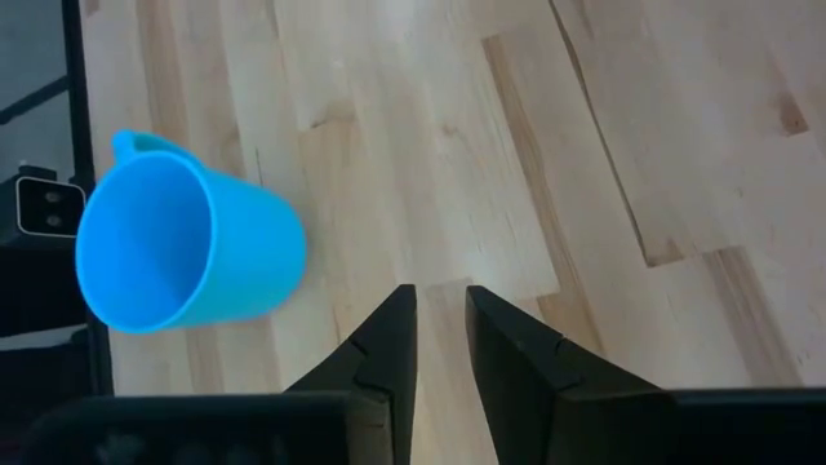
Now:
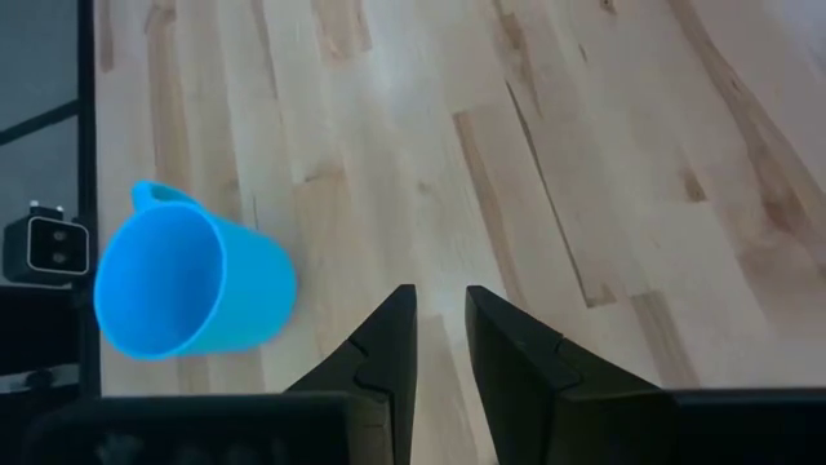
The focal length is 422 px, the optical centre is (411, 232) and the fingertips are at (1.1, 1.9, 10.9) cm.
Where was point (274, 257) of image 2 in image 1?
[278, 214]
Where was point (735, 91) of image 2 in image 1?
out of view
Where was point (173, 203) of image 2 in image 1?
[155, 153]
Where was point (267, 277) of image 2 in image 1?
[269, 236]
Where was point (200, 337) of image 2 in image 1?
[192, 307]
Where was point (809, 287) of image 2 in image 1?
out of view
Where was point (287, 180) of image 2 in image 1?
[291, 126]
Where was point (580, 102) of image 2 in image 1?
[642, 15]
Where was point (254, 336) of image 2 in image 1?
[260, 303]
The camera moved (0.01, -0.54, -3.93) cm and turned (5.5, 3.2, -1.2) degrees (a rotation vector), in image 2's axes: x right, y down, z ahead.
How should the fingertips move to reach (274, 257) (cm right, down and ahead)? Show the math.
Same point in image 1: (278, 214)
Lens distortion: small
With the camera's turn undone = (278, 214) rotated by (-5.5, -3.2, 1.2) degrees = (252, 252)
Shift in x = 252 - 274 = -22 px
Pixels from centre = 252 - 411 = -159 px
Depth = (focal length * move right - pixels from centre * move ahead) / shift = (422 * 0.01 - (-159) * (-3.93)) / (-22) = (4.22 - 624.87) / (-22) = -620.65 / (-22) = 28.2 cm
Right of the camera = (x - centre x) * depth / focal length = (274 - 411) * 28.2 / 422 = -9.2 cm
Down from the camera = (y - centre y) * depth / focal length = (257 - 232) * 28.2 / 422 = 1.7 cm
From the fingertips = (right, down, depth) - fingertips = (-9.2, 1.7, 28.2) - (1.1, 1.9, 10.9) = (-10.3, -0.2, 17.3) cm
Between the fingers? no
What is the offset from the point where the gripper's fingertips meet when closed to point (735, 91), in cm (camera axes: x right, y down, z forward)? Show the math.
Same point in image 1: out of view, so can't triangulate
Estimated depth ~ 26.2 cm
Right of the camera ~ 20.4 cm
Down from the camera ~ -8.9 cm
From the fingertips = (right, down, depth) - fingertips = (20.4, -8.9, 26.2) - (1.1, 1.9, 10.9) = (19.3, -10.8, 15.3) cm
Between the fingers? no
